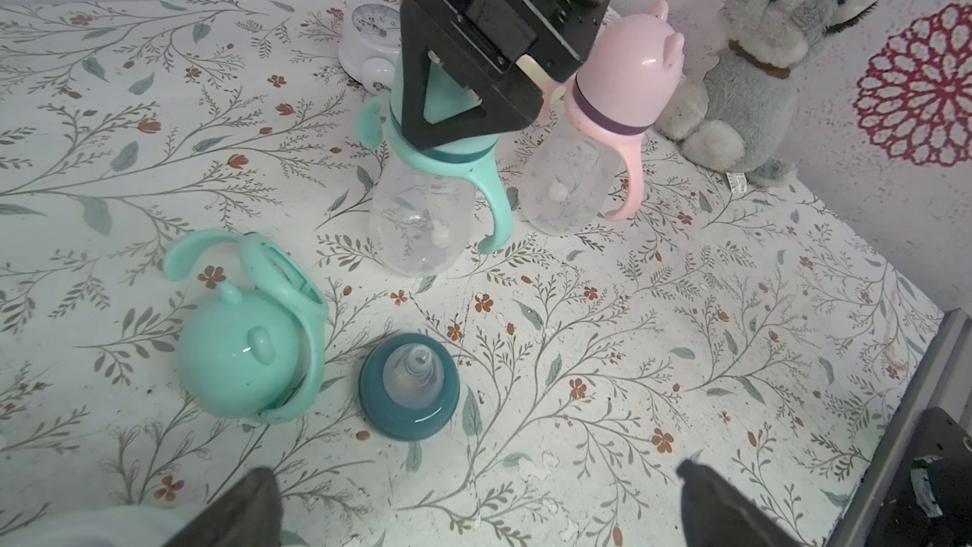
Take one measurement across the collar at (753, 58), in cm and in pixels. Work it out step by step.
Real size: about 7.3 cm
Edges: (728, 45), (788, 76)
Size in pixels = sqrt((788 - 728)^2 + (76 - 45)^2) = 68 px
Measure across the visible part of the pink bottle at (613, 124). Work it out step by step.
Real size: about 18.3 cm
Edges: (558, 234), (666, 20)
Size in pixels = sqrt((666 - 558)^2 + (234 - 20)^2) = 240 px
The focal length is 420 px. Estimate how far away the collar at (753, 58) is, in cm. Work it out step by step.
Distance = focal length * real size / size in pixels = 420 * 7.3 / 68 = 45.1 cm
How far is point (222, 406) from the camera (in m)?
0.221
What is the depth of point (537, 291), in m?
0.360
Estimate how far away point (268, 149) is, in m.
0.358
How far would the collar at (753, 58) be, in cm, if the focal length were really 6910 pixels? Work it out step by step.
Distance = focal length * real size / size in pixels = 6910 * 7.3 / 68 = 741.8 cm
